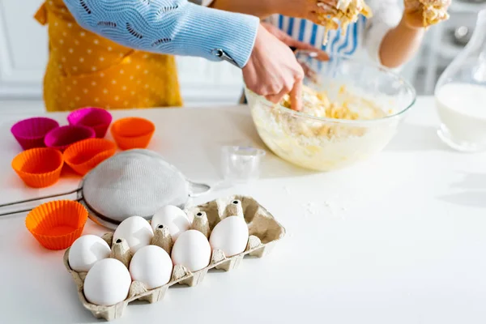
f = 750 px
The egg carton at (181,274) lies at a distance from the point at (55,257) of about 153 millimetres.
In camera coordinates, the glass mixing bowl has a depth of 956 millimetres.
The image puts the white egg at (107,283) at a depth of 753 millimetres.
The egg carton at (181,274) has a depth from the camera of 786 millimetres.
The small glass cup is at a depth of 973 millimetres.
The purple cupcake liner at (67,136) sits 1011 millimetres from the camera.
